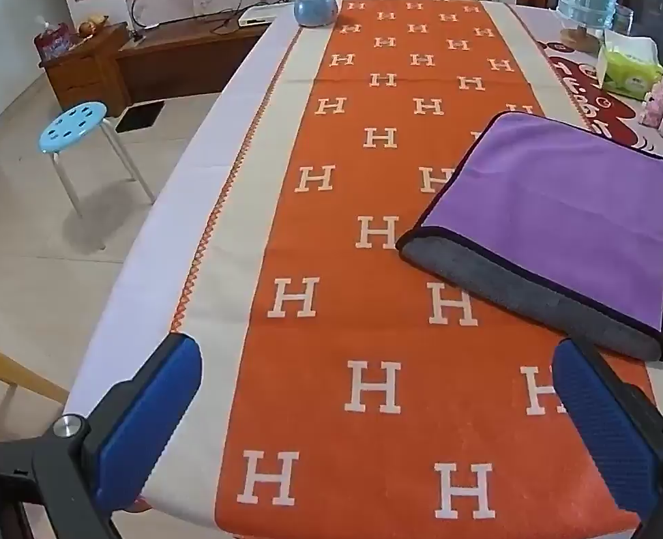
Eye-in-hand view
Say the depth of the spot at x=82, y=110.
1364 millimetres

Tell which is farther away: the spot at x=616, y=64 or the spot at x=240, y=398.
the spot at x=616, y=64

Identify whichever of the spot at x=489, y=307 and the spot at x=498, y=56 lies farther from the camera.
the spot at x=498, y=56

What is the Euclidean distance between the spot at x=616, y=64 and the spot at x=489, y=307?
561 millimetres

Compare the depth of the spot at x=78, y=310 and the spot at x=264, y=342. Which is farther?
the spot at x=78, y=310

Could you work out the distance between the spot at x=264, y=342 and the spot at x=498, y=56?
686 millimetres

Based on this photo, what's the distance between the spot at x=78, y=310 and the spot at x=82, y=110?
769 millimetres

